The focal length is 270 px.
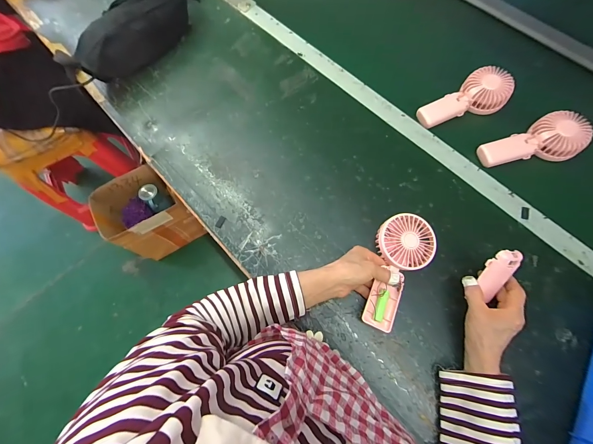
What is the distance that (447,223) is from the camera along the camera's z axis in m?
0.484

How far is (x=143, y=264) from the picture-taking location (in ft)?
4.036

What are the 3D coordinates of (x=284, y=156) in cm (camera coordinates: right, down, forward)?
(-2.4, -13.1, 54.5)

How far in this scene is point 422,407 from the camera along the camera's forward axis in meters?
0.399

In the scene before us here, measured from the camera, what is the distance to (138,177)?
3.396 feet

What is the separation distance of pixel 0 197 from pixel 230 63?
5.013 ft

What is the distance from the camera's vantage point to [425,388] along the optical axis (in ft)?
1.337

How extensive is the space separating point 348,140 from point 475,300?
13.85 inches

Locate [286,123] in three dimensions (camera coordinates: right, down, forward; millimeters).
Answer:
(-20, -205, 567)

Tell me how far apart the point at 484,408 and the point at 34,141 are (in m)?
1.254

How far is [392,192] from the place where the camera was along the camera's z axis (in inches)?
20.09

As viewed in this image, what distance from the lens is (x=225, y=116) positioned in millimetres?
578

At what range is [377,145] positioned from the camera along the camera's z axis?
0.539 metres

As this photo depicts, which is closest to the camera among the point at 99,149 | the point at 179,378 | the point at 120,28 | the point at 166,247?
the point at 179,378

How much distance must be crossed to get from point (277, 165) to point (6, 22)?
887 millimetres

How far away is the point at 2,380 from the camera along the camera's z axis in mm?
1007

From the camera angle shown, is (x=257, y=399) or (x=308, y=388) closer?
(x=257, y=399)

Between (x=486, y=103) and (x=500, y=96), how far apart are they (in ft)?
0.078

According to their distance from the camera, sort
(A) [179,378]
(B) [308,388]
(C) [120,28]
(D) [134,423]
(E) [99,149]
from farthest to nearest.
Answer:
(E) [99,149] → (C) [120,28] → (B) [308,388] → (A) [179,378] → (D) [134,423]

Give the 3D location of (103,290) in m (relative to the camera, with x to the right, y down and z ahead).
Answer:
(-0.836, 0.296, 1.181)

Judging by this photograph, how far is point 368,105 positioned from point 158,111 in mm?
451

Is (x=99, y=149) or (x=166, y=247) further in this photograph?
(x=166, y=247)

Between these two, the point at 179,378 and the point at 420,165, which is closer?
the point at 179,378
